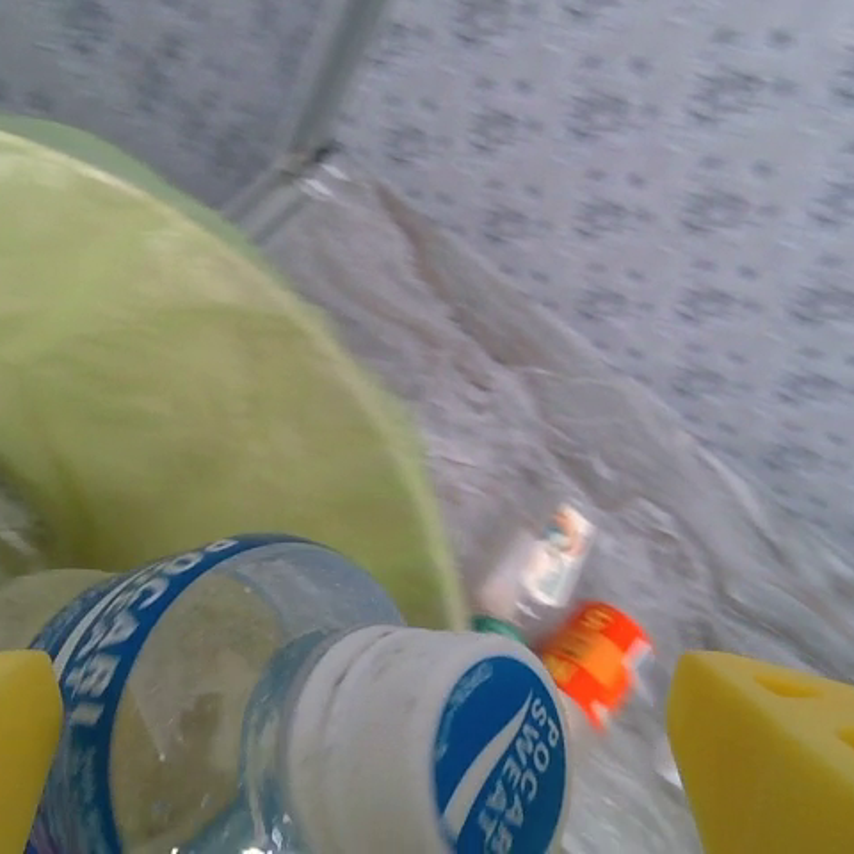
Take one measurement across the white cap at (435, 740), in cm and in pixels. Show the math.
True size: about 3.7 cm
Edges: (289, 740), (564, 740)
Size in pixels = 564 - 289 = 275 px
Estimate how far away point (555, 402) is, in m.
0.62
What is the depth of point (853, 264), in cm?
51.0
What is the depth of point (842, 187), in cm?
48.0
